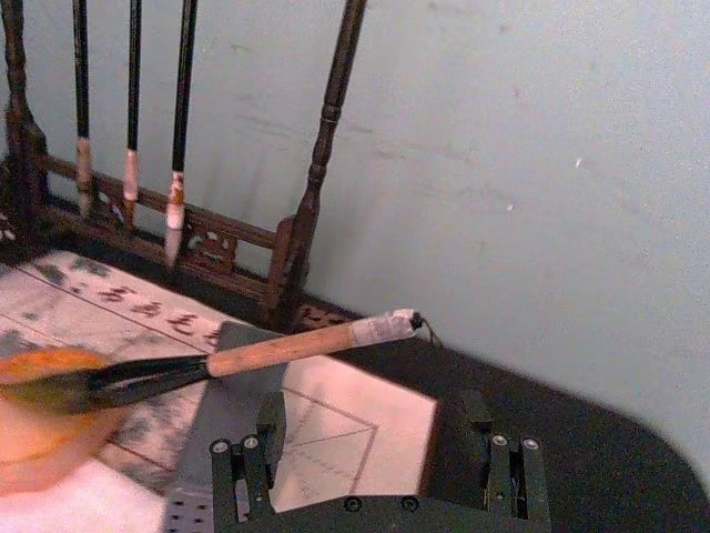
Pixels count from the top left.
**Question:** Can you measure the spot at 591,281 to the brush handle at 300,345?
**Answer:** about 11.5 in

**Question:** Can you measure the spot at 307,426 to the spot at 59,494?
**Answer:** about 5.9 in

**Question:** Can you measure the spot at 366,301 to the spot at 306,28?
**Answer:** about 10.4 in

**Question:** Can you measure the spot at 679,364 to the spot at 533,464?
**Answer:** about 14.4 in

